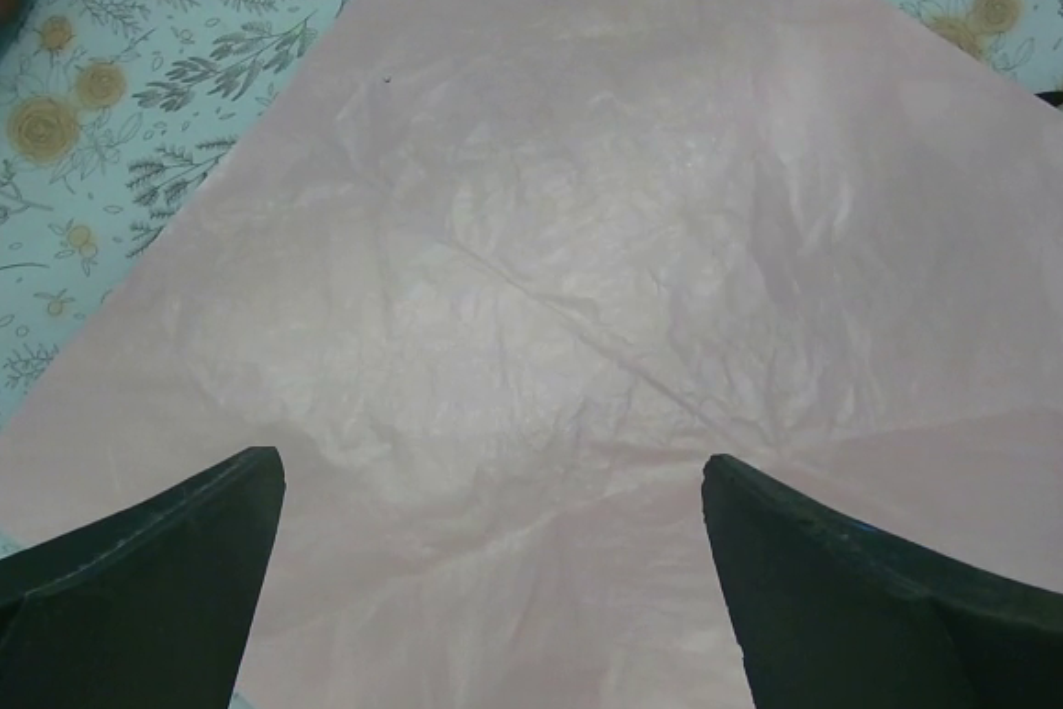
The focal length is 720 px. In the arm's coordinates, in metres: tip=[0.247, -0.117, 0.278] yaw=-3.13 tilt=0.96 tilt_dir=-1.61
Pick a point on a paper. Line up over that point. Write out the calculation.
Paper: at (606, 208)
Going straight down, the gripper lands at: (462, 449)
Gap right in the picture: about 0.083 m
Gap up in the picture: about 0.138 m
Picture right, in the arm's axes = (cos(yaw), sin(yaw)) = (cos(-3.13), sin(-3.13)) = (-1.000, -0.012)
Picture up, in the arm's axes = (-sin(yaw), cos(yaw)) = (0.012, -1.000)
Move = gap right * picture right + gap up * picture up = 0.083 * (-1.000, -0.012) + 0.138 * (0.012, -1.000) = (-0.081, -0.139) m
Goal = tip + move = (0.247, -0.117) + (-0.081, -0.139) = (0.166, -0.256) m
Distance to move = sqrt((-0.081)^2 + (-0.139)^2) = 0.161 m
Lined up already (within 0.02 m)? 0.161 >= 0.02, so no
